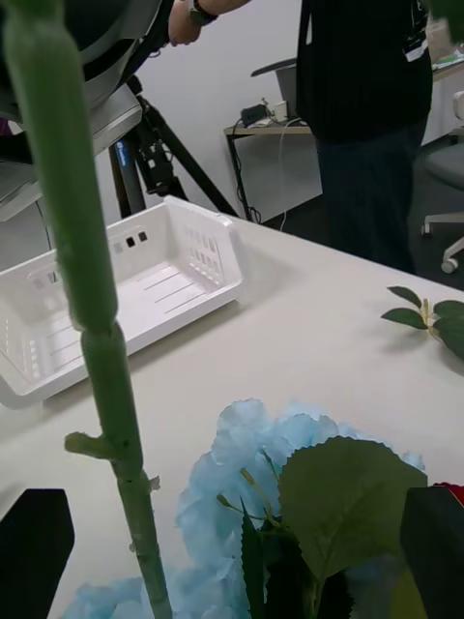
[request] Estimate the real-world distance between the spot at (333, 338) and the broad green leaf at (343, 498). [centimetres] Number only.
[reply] 27.1
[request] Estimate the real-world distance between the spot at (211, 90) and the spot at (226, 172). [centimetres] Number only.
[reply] 44.4
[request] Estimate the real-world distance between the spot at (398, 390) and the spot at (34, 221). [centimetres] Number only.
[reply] 192.7
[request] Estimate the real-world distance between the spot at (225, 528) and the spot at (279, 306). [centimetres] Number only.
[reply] 35.3
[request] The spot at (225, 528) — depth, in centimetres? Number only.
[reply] 22.4
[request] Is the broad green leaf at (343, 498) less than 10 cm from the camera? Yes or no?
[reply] no
